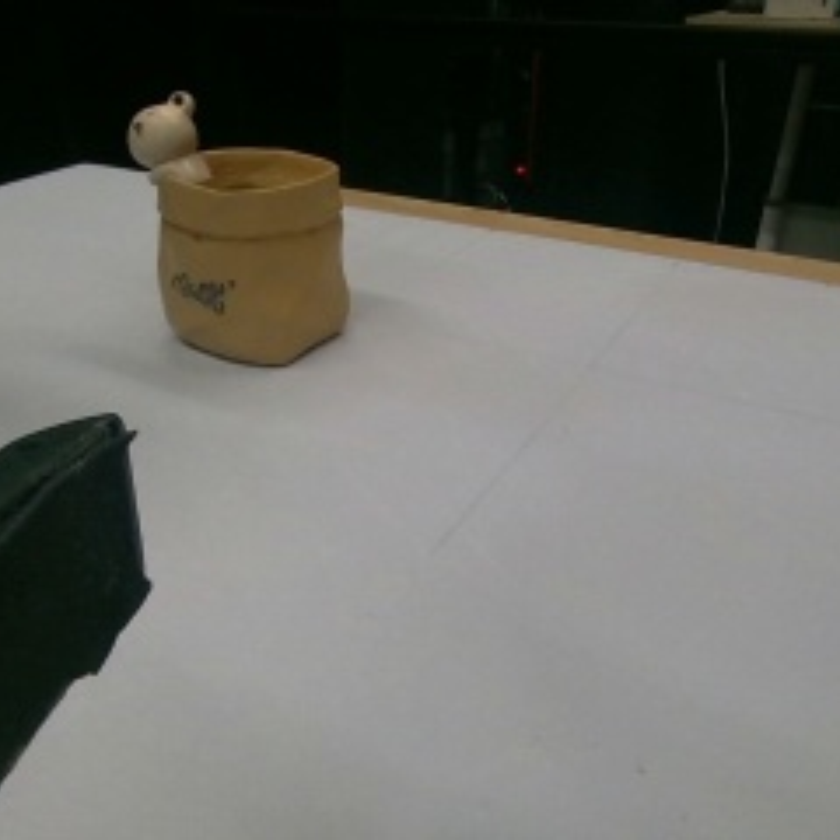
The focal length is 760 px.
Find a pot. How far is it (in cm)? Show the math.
Pixel: (246, 253)
Endpoints: (159, 257), (341, 257)
Apparent span = 341 − 159 = 182 px
Actual span ≈ 7.8 cm
Distance = focal length × actual span / apparent span = 760 × 7.8 / 182 = 32.6 cm
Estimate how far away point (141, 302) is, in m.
0.398
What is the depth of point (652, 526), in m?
0.243
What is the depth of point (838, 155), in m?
1.599
